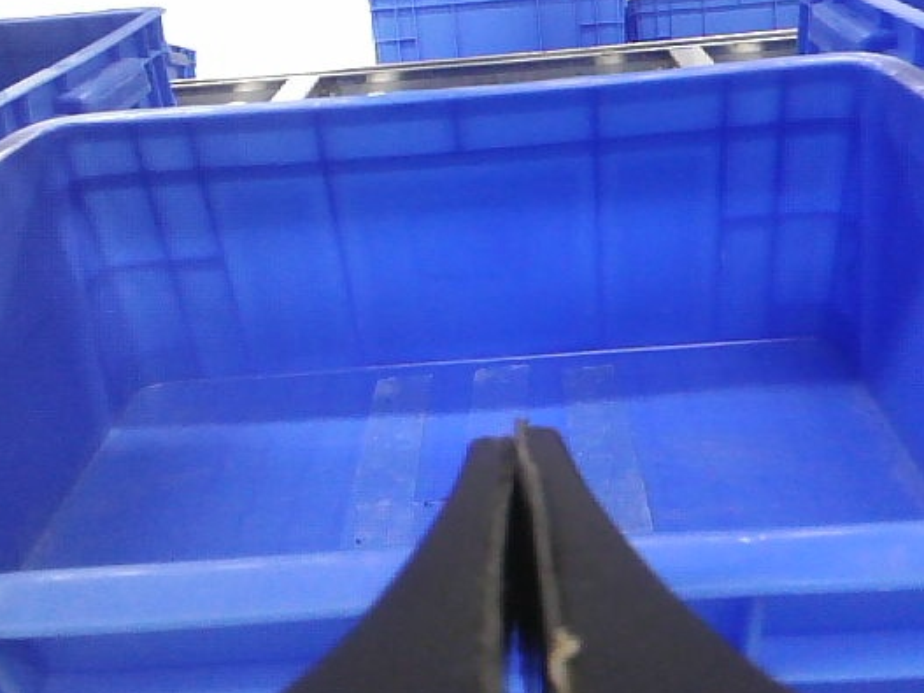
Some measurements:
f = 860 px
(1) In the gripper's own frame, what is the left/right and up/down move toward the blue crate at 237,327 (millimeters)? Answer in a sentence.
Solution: Aligning the claw with the blue crate at 237,327 in the tool frame takes 153 millimeters to the left and 134 millimeters down.
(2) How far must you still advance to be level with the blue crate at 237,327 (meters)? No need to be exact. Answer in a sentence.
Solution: The along-axis distance from the fingertips to the blue crate at 237,327 works out to 0.34 meters.
